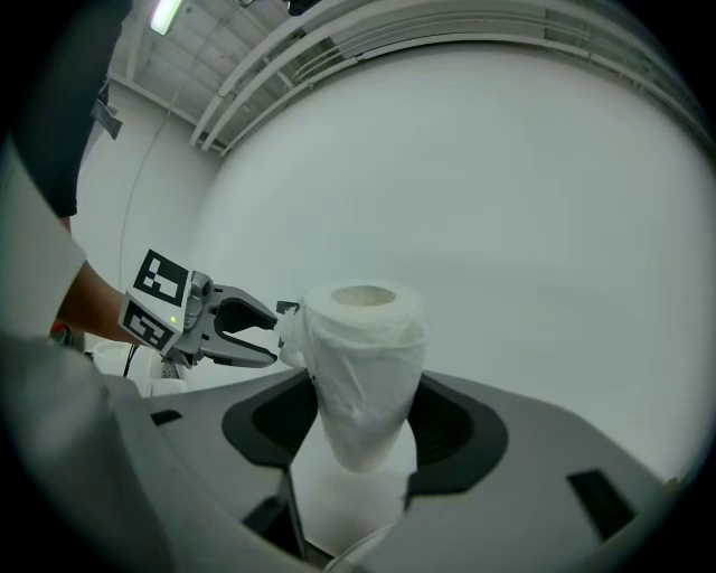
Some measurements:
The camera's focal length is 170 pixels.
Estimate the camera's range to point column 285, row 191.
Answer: approx. 54.1 centimeters
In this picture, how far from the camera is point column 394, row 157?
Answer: approx. 37.6 centimeters
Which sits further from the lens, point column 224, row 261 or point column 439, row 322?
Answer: point column 224, row 261
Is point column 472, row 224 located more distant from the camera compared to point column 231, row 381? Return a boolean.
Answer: false
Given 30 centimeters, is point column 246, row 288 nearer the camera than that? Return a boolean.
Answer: false
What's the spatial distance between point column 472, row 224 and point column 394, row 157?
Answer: approx. 27.2 centimeters
